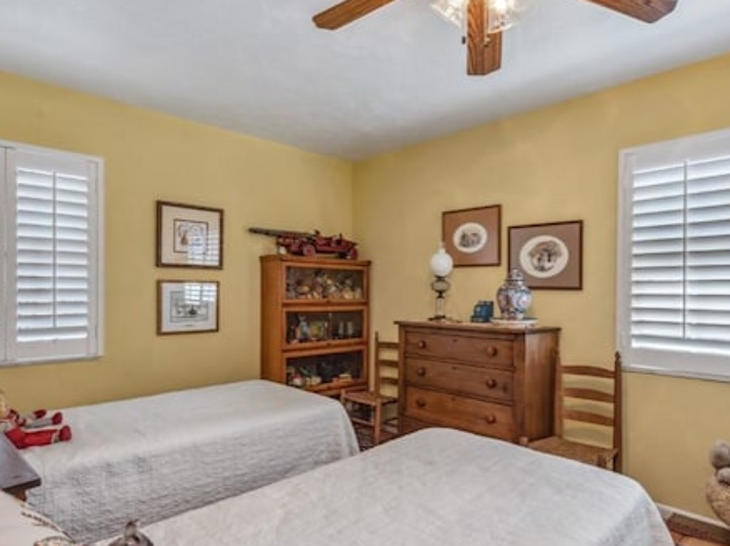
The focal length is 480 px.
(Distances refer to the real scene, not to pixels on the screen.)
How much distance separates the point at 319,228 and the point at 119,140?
167 centimetres

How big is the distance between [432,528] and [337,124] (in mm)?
2956

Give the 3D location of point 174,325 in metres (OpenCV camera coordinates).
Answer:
(-1.34, 0.38, 3.52)

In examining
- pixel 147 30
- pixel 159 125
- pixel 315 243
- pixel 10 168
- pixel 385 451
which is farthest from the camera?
pixel 315 243

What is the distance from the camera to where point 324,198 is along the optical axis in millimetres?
4441

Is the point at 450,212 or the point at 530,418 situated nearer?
the point at 530,418

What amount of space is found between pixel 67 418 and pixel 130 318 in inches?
35.0

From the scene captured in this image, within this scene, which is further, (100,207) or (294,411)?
(100,207)

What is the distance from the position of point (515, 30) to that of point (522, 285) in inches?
57.8

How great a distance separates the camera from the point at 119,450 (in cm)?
213

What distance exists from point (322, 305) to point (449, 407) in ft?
5.08

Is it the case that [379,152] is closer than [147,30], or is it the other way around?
[147,30]

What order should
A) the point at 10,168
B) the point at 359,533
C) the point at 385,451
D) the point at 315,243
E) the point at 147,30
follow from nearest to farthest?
the point at 359,533, the point at 385,451, the point at 147,30, the point at 10,168, the point at 315,243

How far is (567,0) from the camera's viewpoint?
6.55 feet

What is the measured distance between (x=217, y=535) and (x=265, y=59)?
7.45ft

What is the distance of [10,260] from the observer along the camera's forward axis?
9.61 feet

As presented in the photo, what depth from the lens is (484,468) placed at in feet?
5.61

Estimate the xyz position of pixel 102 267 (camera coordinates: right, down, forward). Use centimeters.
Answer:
(-167, -3, 324)

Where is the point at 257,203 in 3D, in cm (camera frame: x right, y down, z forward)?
(-85, -55, 399)

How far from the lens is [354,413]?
410cm

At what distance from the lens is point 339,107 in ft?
10.7

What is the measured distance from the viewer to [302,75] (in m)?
2.82

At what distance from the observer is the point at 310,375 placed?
4.13 metres
